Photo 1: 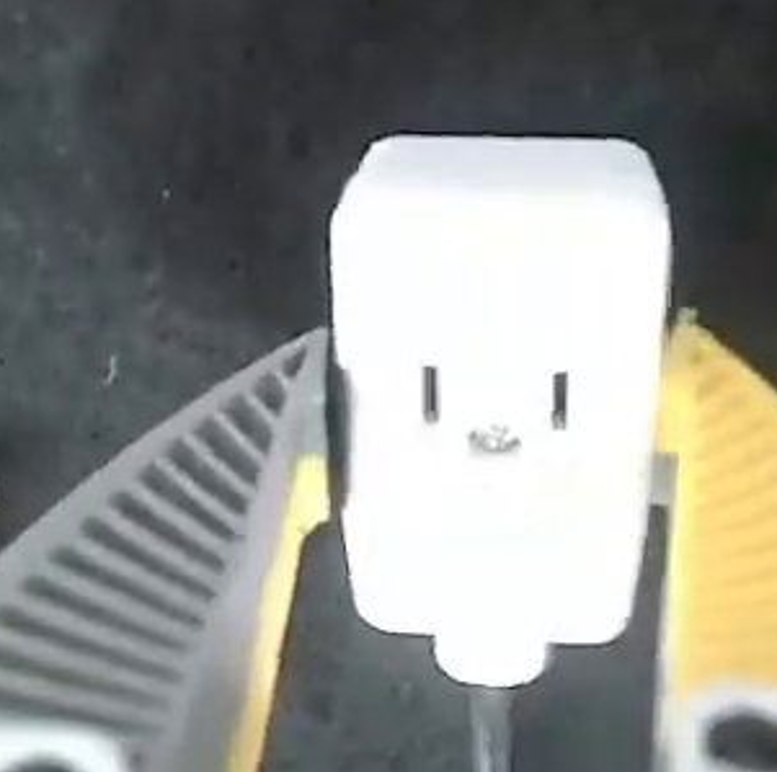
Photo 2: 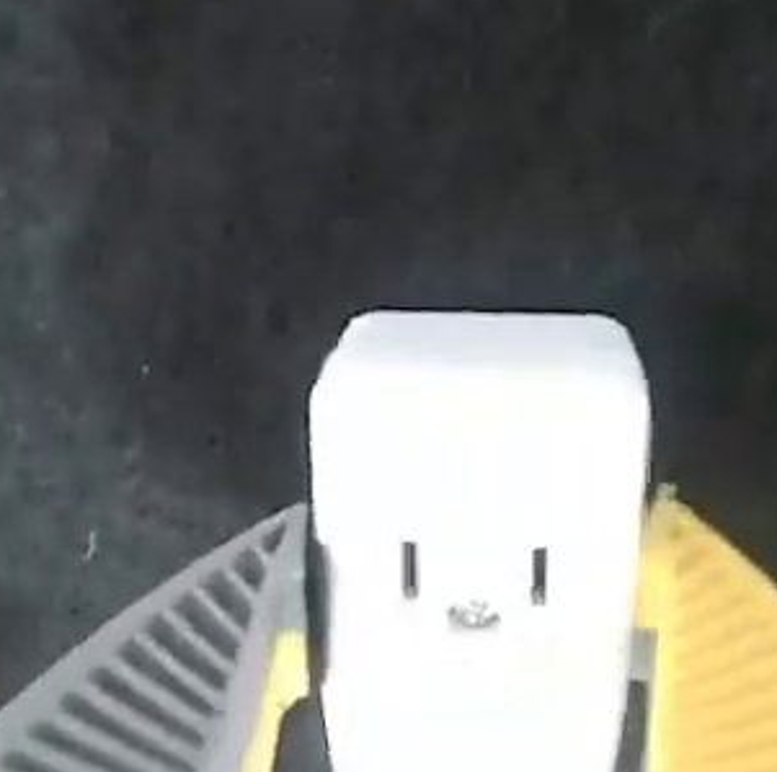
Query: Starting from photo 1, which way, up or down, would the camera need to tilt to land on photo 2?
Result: Up.
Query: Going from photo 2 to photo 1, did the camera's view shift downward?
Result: Yes.
